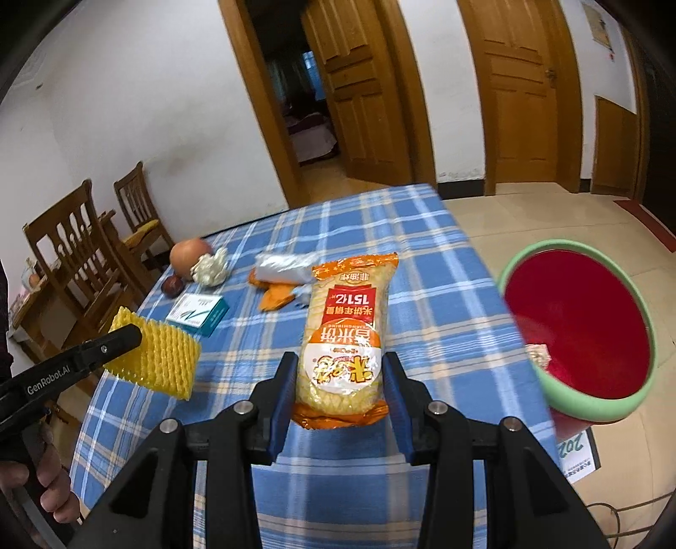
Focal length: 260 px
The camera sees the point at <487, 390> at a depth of 15.6 cm.
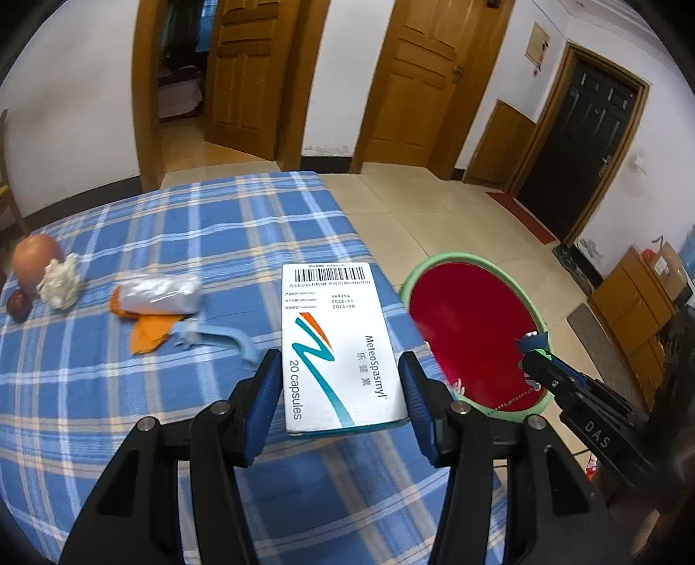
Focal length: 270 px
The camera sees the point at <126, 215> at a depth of 26.2 cm.
